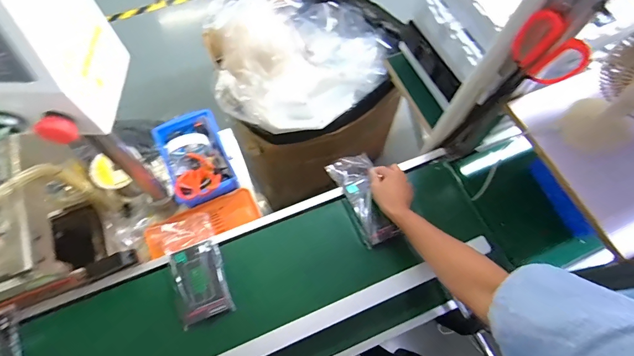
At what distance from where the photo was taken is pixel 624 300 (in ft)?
1.087

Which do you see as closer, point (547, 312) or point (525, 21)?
point (547, 312)

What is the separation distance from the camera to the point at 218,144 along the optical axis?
82.6 cm

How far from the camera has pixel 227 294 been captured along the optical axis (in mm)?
652

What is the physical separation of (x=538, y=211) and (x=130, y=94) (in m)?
1.931

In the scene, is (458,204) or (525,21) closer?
(525,21)

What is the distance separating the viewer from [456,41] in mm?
730

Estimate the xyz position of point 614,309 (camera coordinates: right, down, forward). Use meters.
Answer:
(0.263, 0.117, 0.322)

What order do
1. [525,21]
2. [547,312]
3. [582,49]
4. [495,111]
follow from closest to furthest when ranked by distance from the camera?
[547,312], [582,49], [525,21], [495,111]

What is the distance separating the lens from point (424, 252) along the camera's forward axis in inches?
23.36

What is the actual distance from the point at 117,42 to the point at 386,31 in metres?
0.906

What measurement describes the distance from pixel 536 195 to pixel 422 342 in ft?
1.815

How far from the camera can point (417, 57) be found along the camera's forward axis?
0.866 m

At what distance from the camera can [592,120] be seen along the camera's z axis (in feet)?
2.000

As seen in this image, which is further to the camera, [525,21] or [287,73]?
[287,73]

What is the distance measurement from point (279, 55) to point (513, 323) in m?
0.946

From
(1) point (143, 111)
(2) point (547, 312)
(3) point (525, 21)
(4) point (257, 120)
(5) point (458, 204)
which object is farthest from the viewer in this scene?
(1) point (143, 111)

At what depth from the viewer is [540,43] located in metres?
0.517

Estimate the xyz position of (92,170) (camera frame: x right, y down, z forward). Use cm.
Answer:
(-44.8, -1.5, 72.7)

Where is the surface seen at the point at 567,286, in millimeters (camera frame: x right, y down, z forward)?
(269, 116, 391)

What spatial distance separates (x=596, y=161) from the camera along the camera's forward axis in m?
0.629

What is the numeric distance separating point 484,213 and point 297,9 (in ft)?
2.843

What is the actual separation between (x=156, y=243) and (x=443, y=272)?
570 mm
